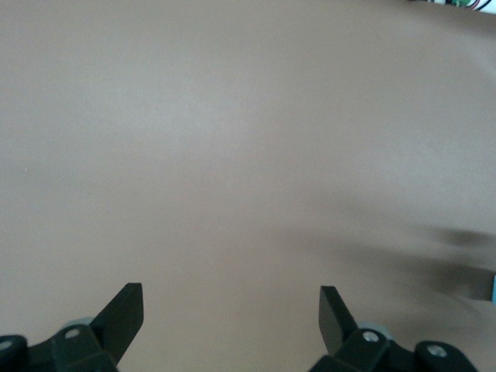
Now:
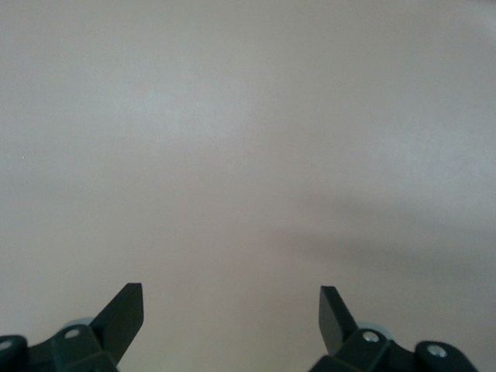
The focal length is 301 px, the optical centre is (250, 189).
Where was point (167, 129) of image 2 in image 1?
[168, 146]
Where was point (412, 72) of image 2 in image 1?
[407, 100]
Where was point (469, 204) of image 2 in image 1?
[458, 229]
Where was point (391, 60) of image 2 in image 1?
[387, 88]
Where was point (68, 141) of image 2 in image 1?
[72, 155]
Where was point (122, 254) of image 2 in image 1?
[120, 266]
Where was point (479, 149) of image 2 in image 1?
[469, 175]
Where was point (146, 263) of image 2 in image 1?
[143, 276]
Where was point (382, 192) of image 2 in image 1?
[375, 214]
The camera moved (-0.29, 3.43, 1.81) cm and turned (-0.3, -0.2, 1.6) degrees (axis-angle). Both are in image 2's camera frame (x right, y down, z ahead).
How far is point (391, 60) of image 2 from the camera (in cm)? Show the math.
Same point in image 1: (387, 88)
Lens distortion: small
Without the rotation = (387, 88) rotated by (0.3, 0.2, -1.6) degrees = (386, 82)
Parallax in y = 82 - 60 = 22 px
Pixels from centre = 82 - 189 = -107 px
Depth = (focal length · move down - pixels from centre · move ahead) / parallax = (301 · 3.43 - (-107) · 1.81) / 22 = (1032.43 - (-193.67)) / 22 = 1226.1 / 22 = 55.7 cm
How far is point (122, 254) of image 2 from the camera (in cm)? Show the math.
Same point in image 1: (120, 266)
Lens distortion: small
Without the rotation = (120, 266) rotated by (0.3, 0.2, -1.6) degrees = (124, 268)
Parallax in y = 268 - 254 = 14 px
Pixels from centre = 268 - 189 = 79 px
Depth = (focal length · move down - pixels from centre · move ahead) / parallax = (301 · 3.43 - 79 · 1.81) / 14 = (1032.43 - 142.99) / 14 = 889.44 / 14 = 63.5 cm
